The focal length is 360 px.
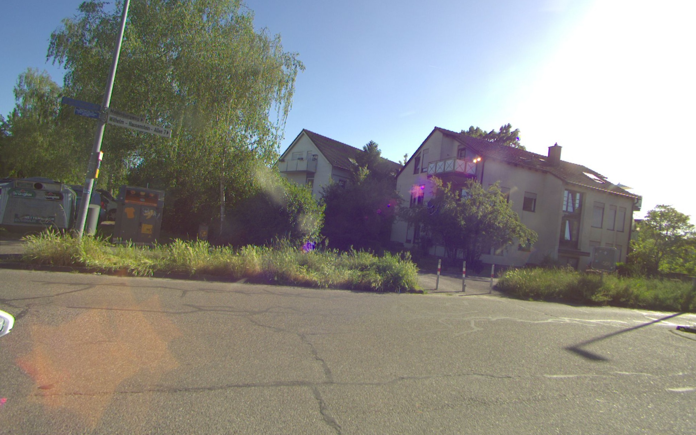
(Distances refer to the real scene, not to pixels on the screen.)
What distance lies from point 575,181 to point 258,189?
2317 centimetres

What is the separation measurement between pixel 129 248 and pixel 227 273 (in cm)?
420

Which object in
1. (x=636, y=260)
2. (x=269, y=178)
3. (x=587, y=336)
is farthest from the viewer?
(x=636, y=260)

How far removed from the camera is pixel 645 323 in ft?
32.7

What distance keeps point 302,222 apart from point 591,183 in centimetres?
2394

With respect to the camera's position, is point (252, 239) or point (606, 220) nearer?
point (252, 239)

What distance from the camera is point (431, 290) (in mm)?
11222

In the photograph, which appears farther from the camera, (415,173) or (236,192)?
(415,173)

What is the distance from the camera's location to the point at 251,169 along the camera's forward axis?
43.5ft

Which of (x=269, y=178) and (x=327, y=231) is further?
(x=327, y=231)

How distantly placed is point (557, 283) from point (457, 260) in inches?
302

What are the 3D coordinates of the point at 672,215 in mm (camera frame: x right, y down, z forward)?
(23100, -823, 25608)

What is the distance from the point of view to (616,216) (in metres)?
27.0

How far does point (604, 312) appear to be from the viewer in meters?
11.4

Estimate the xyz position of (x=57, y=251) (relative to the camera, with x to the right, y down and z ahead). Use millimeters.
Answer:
(-6085, 487, 7459)

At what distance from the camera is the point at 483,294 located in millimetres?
11981

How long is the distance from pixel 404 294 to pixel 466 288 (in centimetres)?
352

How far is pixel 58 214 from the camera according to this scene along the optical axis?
1012 centimetres

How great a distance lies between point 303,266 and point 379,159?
24.7 meters

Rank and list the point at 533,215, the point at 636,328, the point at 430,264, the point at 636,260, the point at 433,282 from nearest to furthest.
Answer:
the point at 636,328 < the point at 433,282 < the point at 430,264 < the point at 533,215 < the point at 636,260

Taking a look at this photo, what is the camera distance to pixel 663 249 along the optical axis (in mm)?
25708

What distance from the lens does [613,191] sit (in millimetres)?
26709

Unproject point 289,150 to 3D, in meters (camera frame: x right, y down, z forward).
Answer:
(-6.58, -8.15, 39.41)
